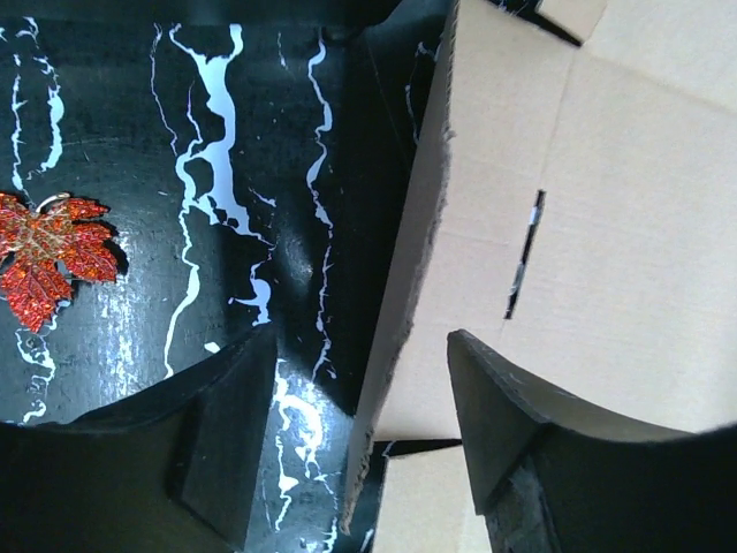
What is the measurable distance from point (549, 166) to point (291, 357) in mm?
140

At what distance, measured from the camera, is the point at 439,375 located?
20.4cm

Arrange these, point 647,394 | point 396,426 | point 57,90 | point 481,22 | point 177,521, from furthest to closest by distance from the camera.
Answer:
point 647,394
point 396,426
point 481,22
point 57,90
point 177,521

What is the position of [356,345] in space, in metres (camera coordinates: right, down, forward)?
(-0.006, 0.027, 0.191)

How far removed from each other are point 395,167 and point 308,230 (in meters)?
0.04

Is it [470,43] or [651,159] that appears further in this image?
[651,159]

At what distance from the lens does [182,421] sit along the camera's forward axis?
0.251 ft

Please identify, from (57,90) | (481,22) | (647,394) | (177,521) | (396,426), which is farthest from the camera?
(647,394)

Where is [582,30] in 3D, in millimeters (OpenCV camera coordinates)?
(88, -104, 184)

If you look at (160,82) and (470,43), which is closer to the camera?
(160,82)

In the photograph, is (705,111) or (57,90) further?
(705,111)

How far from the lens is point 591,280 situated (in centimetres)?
21.7

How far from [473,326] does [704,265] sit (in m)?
0.14

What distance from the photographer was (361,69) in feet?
0.56

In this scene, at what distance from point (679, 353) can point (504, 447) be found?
20.6 centimetres

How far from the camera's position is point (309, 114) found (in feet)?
0.55

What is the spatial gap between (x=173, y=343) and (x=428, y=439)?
0.12m

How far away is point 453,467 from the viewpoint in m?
0.20

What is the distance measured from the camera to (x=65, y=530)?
0.05 metres

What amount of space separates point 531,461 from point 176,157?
14.7 centimetres

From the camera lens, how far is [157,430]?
0.07 m

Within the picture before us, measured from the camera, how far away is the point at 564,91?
0.633 feet

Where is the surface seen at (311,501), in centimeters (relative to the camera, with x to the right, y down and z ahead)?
(-2.6, 9.9, 20.0)
